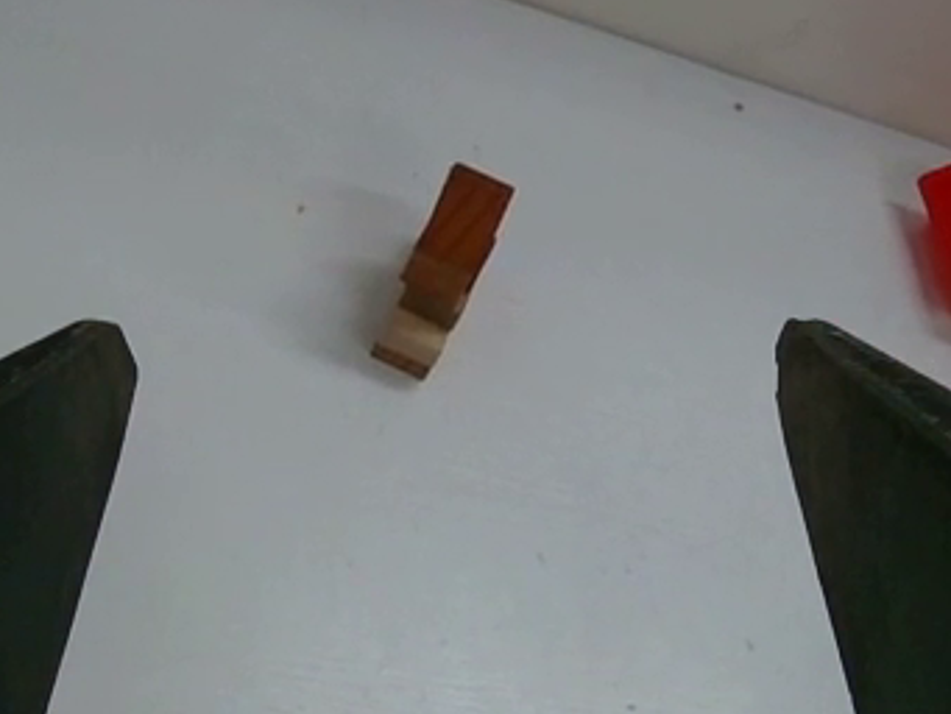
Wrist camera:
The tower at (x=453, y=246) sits 35 centimetres from the gripper's fingertips.
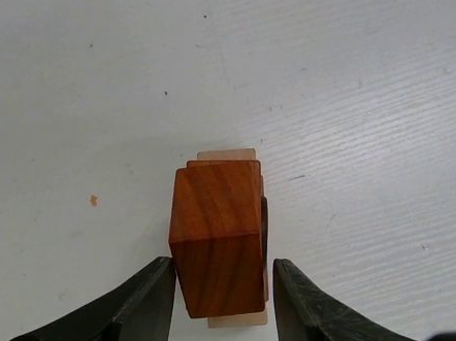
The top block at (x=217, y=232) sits 2 centimetres from the gripper's fingertips.
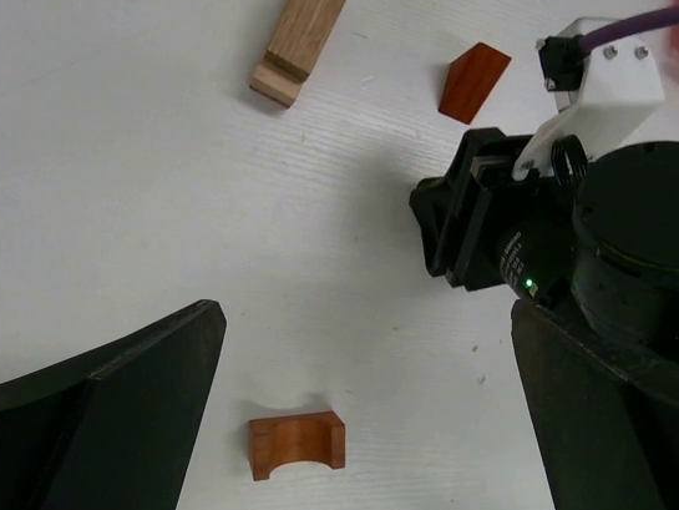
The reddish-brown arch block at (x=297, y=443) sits 21 centimetres from the gripper's fingertips.
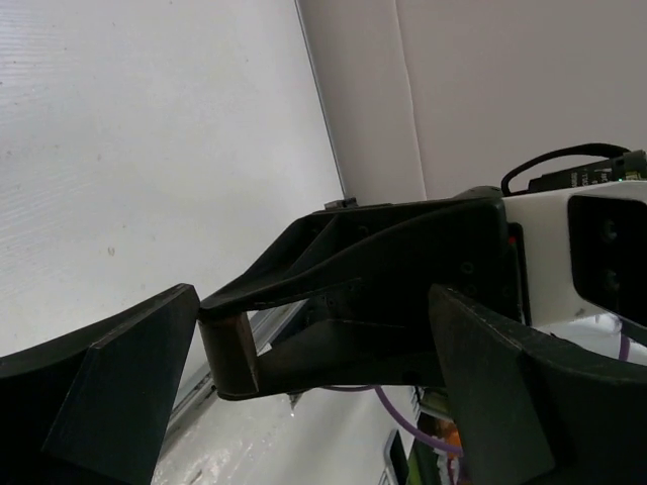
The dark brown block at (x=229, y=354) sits 4 centimetres from the gripper's fingertips.
